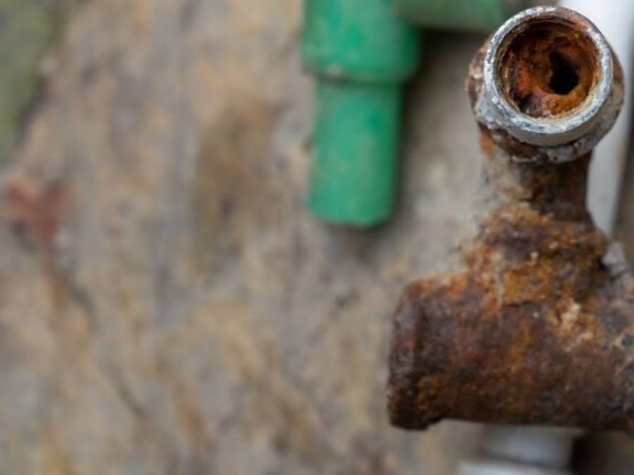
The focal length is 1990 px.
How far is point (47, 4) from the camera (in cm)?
48.7
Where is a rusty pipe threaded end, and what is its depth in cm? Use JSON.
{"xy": [549, 83], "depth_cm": 35.2}
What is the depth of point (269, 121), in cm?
45.6
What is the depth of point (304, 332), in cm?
44.3
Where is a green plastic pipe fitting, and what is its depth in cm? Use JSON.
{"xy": [390, 7], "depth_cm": 41.8}
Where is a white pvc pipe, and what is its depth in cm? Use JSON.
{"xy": [618, 12], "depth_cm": 40.4}
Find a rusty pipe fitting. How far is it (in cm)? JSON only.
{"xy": [623, 337], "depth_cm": 36.9}
